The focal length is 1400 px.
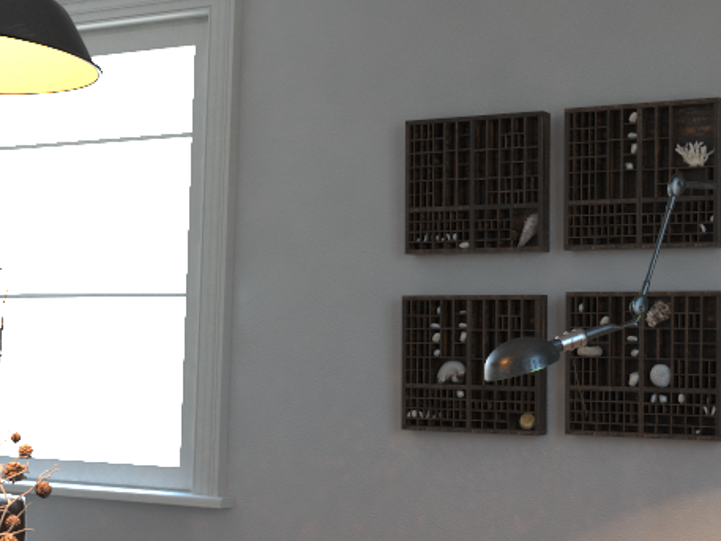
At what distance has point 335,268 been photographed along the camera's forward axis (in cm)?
455

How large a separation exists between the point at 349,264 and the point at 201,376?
679mm

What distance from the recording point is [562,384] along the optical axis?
13.4 feet

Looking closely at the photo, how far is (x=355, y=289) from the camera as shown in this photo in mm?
4496

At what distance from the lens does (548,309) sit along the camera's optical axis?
13.5 feet

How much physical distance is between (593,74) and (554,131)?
0.66 ft

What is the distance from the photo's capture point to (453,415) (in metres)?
4.20

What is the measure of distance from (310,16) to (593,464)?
1.77m

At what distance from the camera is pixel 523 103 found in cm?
424

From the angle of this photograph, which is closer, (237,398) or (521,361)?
(521,361)

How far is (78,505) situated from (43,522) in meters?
0.18

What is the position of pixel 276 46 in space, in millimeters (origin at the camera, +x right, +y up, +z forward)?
(-274, 744, 4746)

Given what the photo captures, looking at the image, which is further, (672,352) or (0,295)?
(0,295)

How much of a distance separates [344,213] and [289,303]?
0.35 m

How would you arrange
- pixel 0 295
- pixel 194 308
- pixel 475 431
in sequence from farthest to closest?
1. pixel 0 295
2. pixel 194 308
3. pixel 475 431

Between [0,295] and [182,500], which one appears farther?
[0,295]

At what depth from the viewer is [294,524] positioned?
454 cm

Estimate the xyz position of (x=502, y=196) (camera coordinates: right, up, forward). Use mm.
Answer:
(426, 222, 4192)

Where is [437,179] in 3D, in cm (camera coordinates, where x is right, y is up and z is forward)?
(24, 28, 432)

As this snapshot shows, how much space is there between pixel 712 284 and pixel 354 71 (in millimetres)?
1402

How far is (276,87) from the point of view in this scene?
4.73 m

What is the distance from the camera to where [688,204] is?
3903mm

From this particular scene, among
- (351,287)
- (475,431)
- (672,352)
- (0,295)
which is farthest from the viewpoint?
(0,295)
